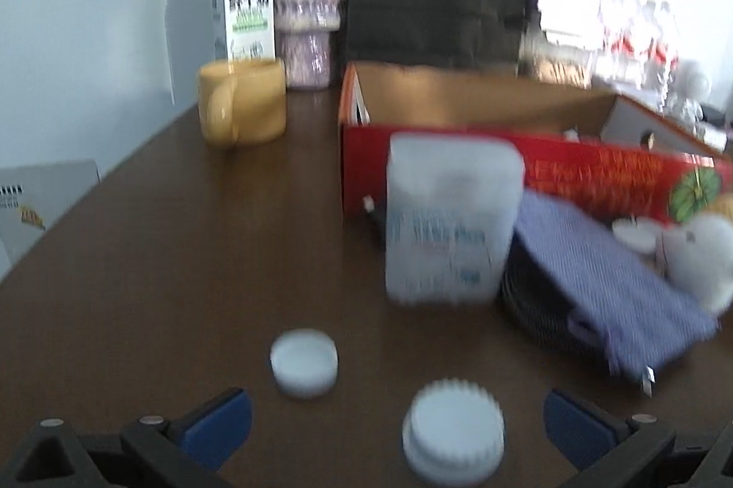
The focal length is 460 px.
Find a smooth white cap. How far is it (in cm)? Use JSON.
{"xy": [304, 364], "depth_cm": 19.9}
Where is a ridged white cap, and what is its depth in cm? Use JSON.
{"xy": [452, 441], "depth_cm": 15.9}
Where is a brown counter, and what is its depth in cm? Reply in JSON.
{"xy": [155, 268], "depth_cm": 26.7}
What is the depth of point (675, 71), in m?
0.668
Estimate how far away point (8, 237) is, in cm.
91.6
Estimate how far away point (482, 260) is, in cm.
23.1
